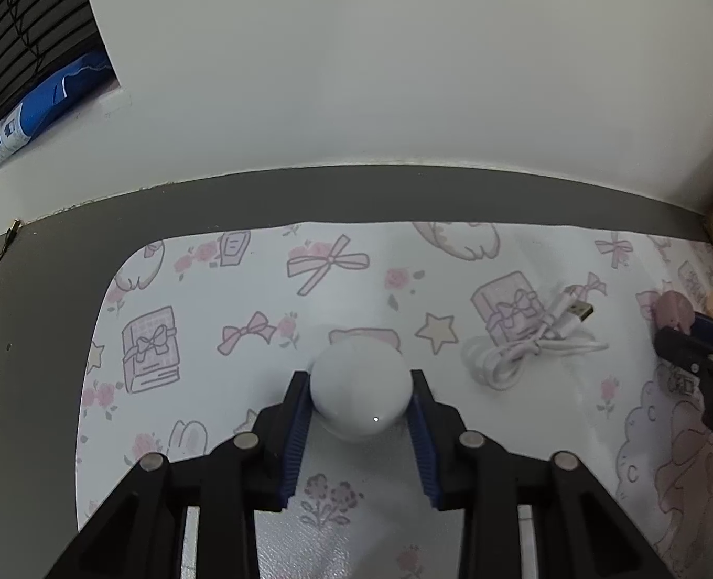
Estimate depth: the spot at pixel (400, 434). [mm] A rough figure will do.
about 116 millimetres
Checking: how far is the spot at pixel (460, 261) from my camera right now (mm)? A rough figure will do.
about 154 millimetres
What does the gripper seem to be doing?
Gripping a round white object
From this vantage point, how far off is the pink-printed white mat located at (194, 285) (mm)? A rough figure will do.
about 150 millimetres
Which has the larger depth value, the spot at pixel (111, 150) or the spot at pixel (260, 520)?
the spot at pixel (111, 150)
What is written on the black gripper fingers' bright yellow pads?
The pads are blue, not yellow, and no writing is visible on them.
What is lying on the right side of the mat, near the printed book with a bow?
It is a coiled white cable with a USB plug.
